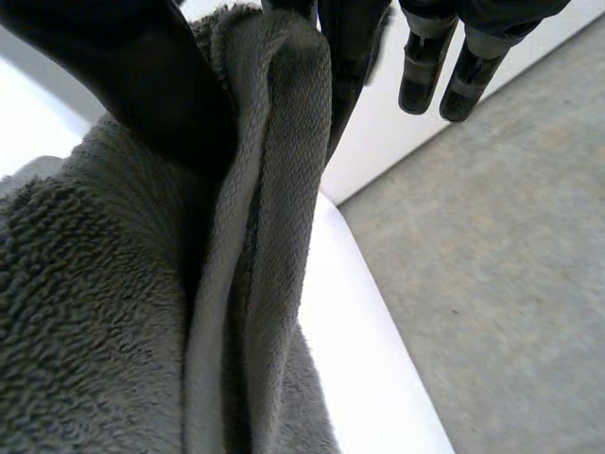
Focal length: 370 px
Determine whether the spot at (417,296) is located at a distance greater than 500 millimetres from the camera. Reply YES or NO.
YES

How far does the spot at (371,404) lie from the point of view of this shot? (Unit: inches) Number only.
16

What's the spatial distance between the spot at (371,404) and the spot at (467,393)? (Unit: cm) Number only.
21

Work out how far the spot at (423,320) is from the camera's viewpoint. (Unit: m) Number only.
0.63

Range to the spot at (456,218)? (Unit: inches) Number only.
27

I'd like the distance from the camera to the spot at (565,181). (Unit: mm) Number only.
600

